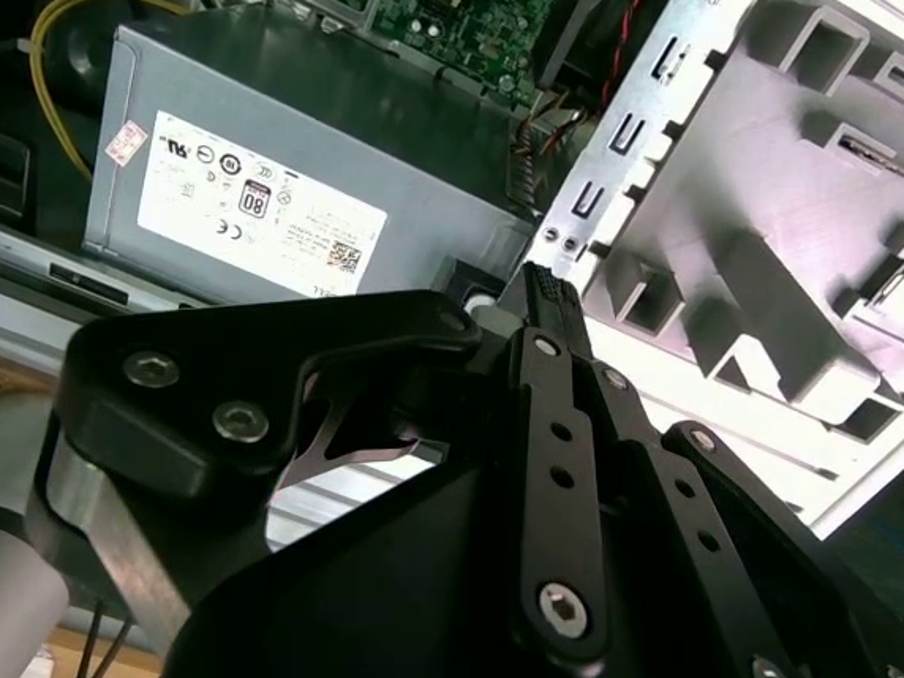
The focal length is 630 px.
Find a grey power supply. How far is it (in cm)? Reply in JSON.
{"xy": [282, 161], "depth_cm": 20.2}
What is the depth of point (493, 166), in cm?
24.0
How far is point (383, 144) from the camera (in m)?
0.20
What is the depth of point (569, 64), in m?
0.18
